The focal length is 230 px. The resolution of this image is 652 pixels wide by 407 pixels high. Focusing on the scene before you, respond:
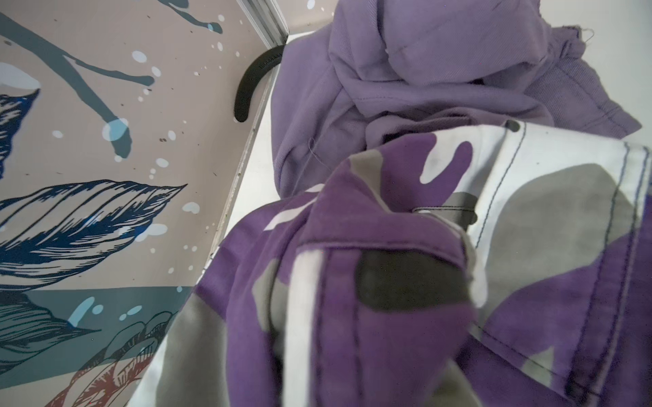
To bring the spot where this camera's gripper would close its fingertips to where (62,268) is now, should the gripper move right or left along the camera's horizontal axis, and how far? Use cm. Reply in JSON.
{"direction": "left", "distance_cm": 27.4}

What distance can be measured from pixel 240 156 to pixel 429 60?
34.8cm

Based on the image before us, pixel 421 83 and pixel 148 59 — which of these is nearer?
pixel 421 83

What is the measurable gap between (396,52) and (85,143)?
1.063 ft

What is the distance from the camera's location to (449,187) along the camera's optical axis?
0.146m

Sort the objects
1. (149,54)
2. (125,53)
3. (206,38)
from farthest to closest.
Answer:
(206,38)
(149,54)
(125,53)

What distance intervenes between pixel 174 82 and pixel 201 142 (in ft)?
0.269

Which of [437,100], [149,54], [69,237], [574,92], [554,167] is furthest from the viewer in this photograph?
[149,54]

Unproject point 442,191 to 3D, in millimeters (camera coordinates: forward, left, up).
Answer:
(145, -75, 4)

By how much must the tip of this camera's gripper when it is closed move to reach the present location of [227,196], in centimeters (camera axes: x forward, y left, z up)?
(31.9, 17.6, 5.4)

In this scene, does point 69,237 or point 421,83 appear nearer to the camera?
point 421,83

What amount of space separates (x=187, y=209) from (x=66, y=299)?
0.500 feet

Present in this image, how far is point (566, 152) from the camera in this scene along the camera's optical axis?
12.0 centimetres

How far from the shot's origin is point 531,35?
0.166 m

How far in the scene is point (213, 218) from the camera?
39.7 cm

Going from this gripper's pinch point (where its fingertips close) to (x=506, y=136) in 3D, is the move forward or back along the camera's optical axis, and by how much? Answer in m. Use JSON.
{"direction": "forward", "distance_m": 0.035}

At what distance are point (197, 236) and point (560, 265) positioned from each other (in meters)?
0.417

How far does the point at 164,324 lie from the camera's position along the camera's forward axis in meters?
0.341

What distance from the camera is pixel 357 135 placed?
22.8 cm

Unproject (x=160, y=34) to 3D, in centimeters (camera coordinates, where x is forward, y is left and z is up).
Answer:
(29.1, 20.9, 19.6)

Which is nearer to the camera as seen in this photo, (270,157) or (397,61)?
(397,61)

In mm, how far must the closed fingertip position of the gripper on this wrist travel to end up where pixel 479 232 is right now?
112

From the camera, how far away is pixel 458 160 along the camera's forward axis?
139mm

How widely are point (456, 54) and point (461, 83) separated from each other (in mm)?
20

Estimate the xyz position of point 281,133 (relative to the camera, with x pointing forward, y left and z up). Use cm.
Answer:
(30.4, 5.7, 8.1)

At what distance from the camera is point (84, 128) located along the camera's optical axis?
241 mm

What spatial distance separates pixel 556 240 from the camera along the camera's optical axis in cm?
12.2
